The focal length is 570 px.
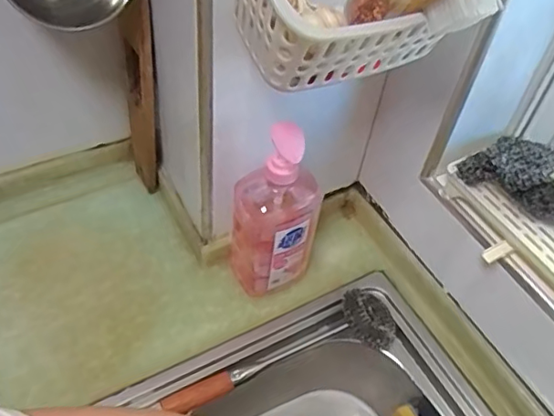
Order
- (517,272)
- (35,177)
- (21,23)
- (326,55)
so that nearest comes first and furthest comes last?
(326,55)
(517,272)
(21,23)
(35,177)

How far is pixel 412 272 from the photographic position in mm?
777

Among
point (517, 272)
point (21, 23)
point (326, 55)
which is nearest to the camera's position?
point (326, 55)

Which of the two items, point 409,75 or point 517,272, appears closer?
point 517,272

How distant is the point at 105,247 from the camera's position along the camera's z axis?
79.9cm

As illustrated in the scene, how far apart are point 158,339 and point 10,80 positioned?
0.413 metres

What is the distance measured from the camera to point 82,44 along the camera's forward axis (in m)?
0.752

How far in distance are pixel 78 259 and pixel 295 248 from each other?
30.6cm

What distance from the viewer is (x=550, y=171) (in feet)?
2.049

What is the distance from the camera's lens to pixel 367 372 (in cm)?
84.0

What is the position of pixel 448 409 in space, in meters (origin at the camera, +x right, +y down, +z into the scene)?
(0.220, 0.257, 0.731)

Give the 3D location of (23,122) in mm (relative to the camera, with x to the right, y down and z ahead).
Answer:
(-391, -131, 882)

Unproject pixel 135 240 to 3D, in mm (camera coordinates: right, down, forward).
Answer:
(-201, 47, 811)

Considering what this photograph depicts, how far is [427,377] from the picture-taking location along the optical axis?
741 millimetres

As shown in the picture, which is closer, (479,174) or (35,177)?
(479,174)

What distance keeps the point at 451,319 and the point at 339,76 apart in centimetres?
39.7

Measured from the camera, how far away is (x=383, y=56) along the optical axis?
48.8 centimetres

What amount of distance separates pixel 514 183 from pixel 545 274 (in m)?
0.101

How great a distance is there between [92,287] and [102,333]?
7.3 centimetres

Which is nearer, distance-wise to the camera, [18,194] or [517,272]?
[517,272]

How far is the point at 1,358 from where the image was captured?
0.685 meters

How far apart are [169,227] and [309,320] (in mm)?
245

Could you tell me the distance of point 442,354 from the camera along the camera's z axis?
0.747m
